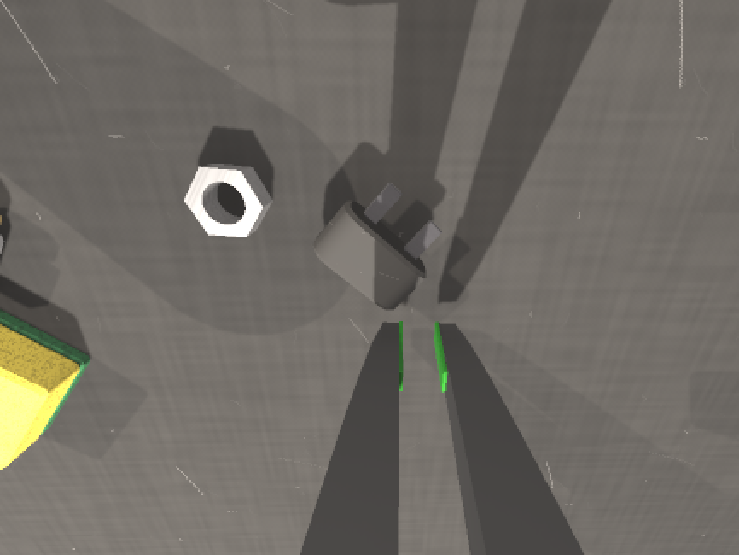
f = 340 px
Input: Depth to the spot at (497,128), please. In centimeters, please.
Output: 13.4 cm
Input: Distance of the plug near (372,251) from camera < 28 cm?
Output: yes
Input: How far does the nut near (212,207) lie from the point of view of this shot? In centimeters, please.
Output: 14.3 cm
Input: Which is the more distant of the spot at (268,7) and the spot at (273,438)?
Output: the spot at (273,438)
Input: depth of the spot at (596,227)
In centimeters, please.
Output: 14.7 cm
